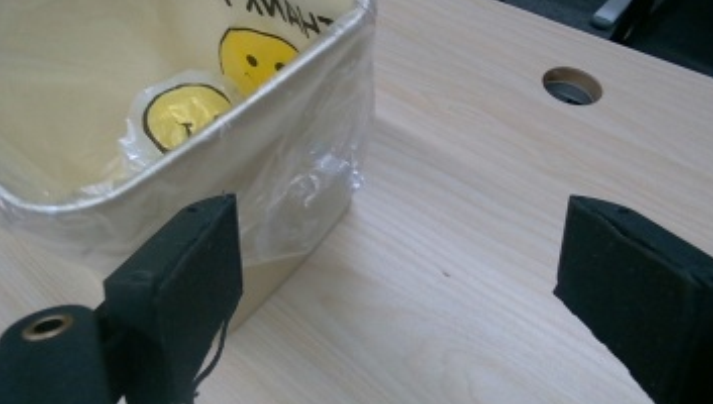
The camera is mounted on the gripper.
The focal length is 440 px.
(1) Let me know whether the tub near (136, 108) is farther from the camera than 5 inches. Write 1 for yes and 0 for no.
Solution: 1
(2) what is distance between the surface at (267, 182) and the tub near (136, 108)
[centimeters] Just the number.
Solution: 10.3
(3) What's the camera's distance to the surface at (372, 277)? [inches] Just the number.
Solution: 10.4
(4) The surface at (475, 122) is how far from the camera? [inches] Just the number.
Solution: 13.4
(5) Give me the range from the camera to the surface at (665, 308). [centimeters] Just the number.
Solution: 6.8
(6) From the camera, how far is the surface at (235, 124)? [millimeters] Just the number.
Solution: 146
